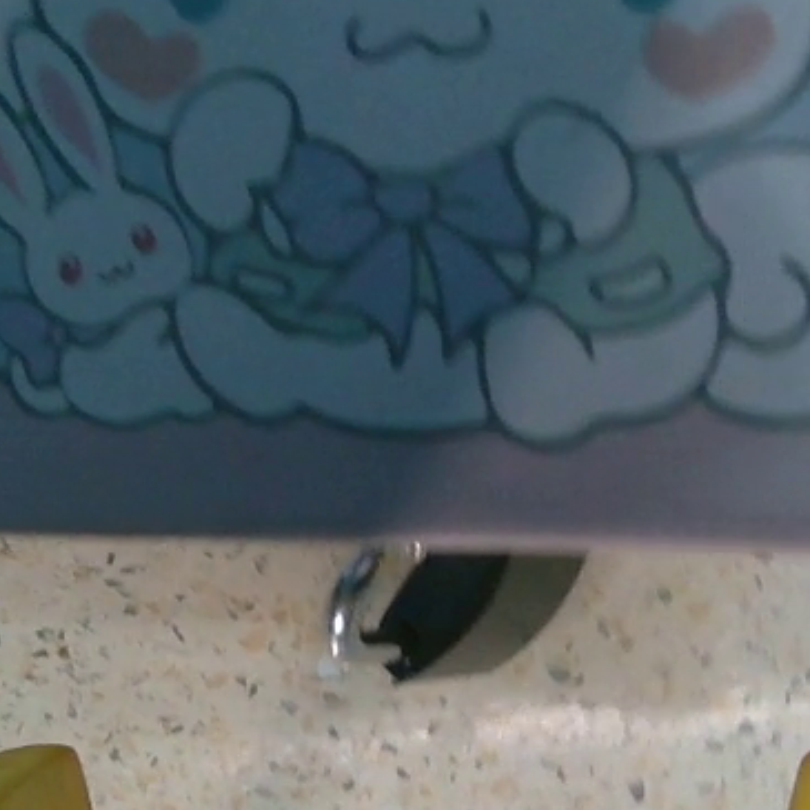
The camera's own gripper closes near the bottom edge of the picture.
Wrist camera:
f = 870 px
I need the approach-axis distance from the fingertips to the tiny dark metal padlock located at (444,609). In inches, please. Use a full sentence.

Depth-wise, along the approach, the tiny dark metal padlock located at (444,609) lies in front of the fingers by 1.3 inches.

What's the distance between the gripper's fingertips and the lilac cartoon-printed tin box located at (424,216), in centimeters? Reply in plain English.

Straight-line range from the fingertips to the lilac cartoon-printed tin box located at (424,216): 6.1 centimeters.

